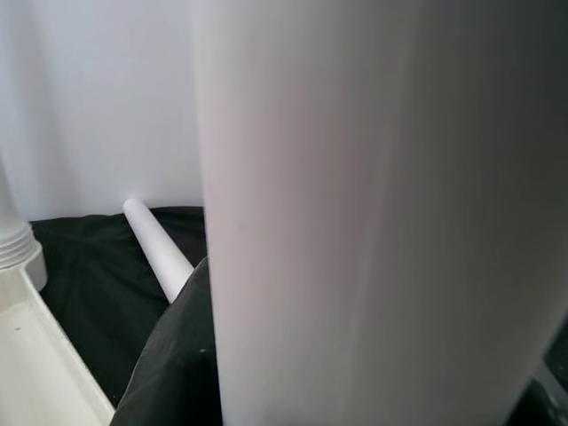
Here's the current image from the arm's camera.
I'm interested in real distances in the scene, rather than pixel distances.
Between the point at (x=527, y=63) and the point at (x=527, y=322), the distance is 1.6 inches.
The distance from the camera to the point at (x=254, y=85) is 2.0 inches.
From the point at (x=426, y=404) to the point at (x=254, y=85) it is 2.5 inches.
In this image, the depth of the point at (x=527, y=63) is roughly 1.7 inches.
From the lens, the point at (x=338, y=56) is about 1.8 inches away.
In camera coordinates, the point at (x=527, y=322) has a depth of 2.3 inches.
